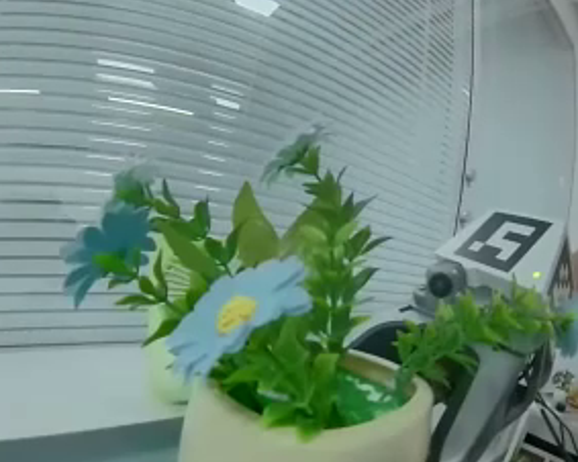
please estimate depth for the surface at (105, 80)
Approximately 33.3 cm.
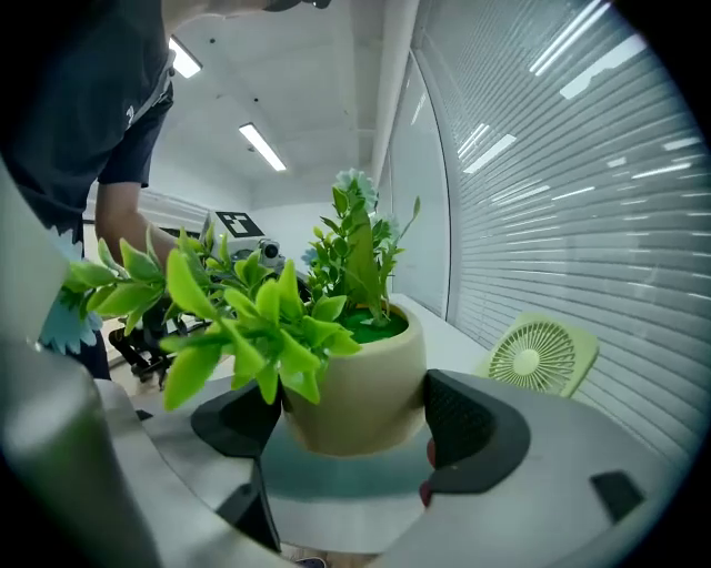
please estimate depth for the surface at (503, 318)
Approximately 28.2 cm.
